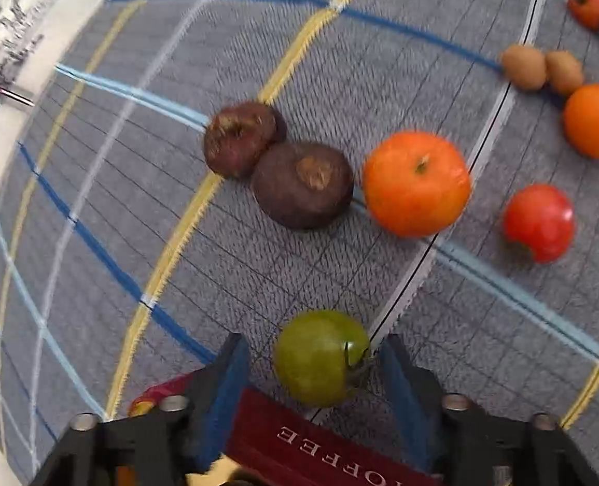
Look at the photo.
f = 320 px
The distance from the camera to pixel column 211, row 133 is 14.1 centimetres.
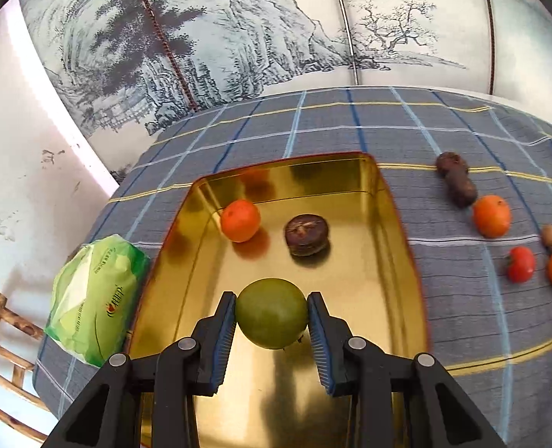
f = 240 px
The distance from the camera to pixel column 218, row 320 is 8.8 centimetres.
